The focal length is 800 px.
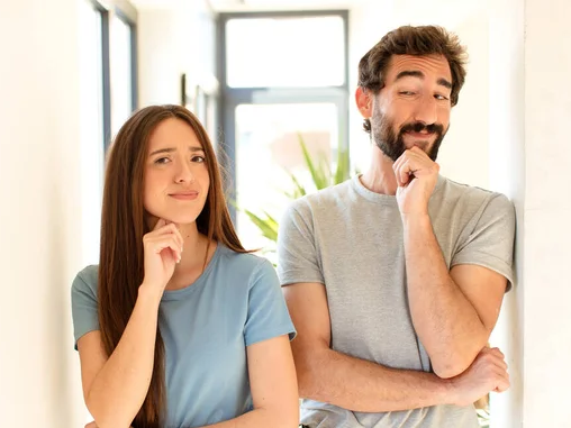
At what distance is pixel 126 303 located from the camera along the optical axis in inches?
65.7

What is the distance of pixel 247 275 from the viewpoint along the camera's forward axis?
1685 millimetres

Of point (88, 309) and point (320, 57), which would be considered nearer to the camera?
point (88, 309)

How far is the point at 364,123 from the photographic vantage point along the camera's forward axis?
2.07 metres

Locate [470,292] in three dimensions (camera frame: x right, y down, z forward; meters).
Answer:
(0.40, 0.17, 1.74)

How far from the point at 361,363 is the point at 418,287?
8.1 inches

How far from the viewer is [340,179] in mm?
4629

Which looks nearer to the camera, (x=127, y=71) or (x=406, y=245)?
(x=406, y=245)

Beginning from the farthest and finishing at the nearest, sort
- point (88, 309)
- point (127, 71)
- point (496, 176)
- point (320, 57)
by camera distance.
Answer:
point (320, 57) → point (127, 71) → point (496, 176) → point (88, 309)

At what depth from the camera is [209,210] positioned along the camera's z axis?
1.76 m

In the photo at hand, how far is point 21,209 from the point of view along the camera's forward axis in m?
1.47

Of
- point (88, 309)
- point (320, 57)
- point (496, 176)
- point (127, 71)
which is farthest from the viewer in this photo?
point (320, 57)

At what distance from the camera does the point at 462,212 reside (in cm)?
184

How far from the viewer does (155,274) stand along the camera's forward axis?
156 centimetres

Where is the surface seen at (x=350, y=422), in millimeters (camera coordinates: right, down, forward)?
(141, 455, 1742)

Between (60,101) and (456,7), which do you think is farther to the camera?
(456,7)

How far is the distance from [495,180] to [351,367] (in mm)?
738

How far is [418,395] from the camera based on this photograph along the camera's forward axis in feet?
5.55

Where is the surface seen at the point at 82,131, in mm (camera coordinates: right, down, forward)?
(-767, -310, 3010)

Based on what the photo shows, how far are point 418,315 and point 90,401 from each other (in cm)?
70

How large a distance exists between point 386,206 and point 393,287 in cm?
21

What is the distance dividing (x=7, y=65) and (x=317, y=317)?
2.73 feet

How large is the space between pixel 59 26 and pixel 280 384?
92 cm
